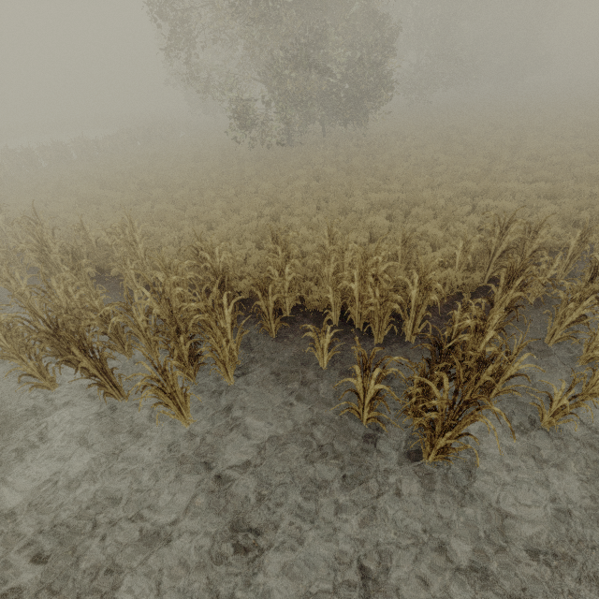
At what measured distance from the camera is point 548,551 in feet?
11.6

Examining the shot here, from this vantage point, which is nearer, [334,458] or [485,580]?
[485,580]

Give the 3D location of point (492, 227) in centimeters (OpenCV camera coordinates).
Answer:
(449, -166, 696)

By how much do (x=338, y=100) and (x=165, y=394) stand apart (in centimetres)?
1990

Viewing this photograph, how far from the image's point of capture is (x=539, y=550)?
3.56 meters

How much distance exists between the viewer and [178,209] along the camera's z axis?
12906 mm

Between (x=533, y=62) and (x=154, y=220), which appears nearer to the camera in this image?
(x=154, y=220)

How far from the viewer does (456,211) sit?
9.97 m

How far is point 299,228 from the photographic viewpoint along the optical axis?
1037 cm

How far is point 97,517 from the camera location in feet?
13.8

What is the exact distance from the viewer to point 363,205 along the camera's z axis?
11.3m

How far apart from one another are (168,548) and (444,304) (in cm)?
682

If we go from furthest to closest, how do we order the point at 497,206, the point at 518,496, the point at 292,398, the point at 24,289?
the point at 497,206 → the point at 24,289 → the point at 292,398 → the point at 518,496

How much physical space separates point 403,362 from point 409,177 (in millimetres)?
10906

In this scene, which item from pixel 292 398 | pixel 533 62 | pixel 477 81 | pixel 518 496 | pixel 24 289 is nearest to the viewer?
pixel 518 496

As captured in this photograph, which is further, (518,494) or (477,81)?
(477,81)

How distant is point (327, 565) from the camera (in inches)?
142

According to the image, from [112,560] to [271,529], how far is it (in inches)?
80.0

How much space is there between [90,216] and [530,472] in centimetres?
1597

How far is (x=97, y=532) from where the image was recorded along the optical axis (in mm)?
4051
